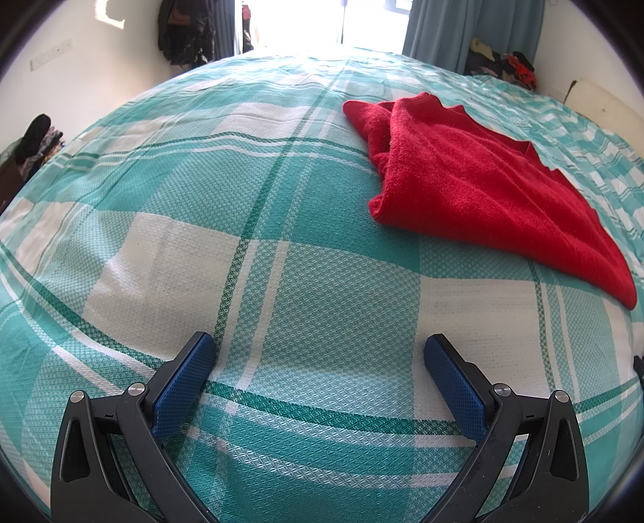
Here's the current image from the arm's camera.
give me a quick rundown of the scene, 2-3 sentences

A bed with a teal and white plaid cover fills most of the view, and a folded red garment lies on it toward the upper right. Two dark gripper fingers with blue pads reach in from the bottom. Behind the bed there's a bright window with curtains, plus some dark clothing hanging on the left.

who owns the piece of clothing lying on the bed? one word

Unknown

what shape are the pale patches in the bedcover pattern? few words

roughly square or rectangular

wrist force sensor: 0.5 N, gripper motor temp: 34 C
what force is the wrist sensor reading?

The wrist force sensor reads 0.5 N.

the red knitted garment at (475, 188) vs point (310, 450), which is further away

Ranking the red knitted garment at (475, 188) and point (310, 450) by depth, the farther comes out as the red knitted garment at (475, 188).

